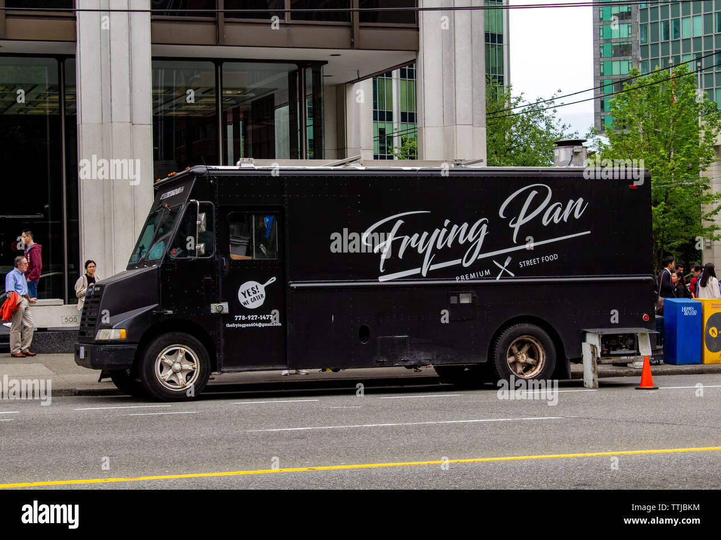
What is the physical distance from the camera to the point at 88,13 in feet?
59.8

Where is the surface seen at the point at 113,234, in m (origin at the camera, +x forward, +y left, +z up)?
(18.19, 4.93, 0.71)

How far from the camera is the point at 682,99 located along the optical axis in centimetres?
4834

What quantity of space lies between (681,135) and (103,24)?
37383 millimetres

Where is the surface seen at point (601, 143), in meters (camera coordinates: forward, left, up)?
(52.43, -13.89, 7.29)

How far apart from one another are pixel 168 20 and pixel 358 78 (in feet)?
18.8

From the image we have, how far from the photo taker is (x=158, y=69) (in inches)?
778

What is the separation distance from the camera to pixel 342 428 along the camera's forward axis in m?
9.77

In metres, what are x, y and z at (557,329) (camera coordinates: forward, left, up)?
(13.45, -2.92, -0.88)

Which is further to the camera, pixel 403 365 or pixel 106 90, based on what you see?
pixel 106 90

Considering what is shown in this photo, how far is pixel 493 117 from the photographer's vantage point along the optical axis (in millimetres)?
48967

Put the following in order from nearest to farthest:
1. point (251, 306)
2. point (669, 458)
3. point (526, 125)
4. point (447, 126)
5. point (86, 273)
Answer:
point (669, 458) < point (251, 306) < point (86, 273) < point (447, 126) < point (526, 125)

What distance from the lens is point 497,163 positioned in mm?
49435

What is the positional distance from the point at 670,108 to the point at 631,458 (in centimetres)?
4400

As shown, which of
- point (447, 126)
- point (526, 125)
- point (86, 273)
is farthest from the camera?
point (526, 125)

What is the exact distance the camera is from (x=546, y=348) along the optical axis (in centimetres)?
1344

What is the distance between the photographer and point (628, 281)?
1369 cm

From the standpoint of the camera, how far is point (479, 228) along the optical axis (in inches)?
520

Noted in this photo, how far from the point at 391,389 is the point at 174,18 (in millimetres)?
9603

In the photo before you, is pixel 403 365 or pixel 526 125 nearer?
pixel 403 365

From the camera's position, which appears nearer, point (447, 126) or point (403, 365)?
point (403, 365)

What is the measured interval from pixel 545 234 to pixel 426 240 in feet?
5.99

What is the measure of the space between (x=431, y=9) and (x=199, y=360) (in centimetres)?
1009
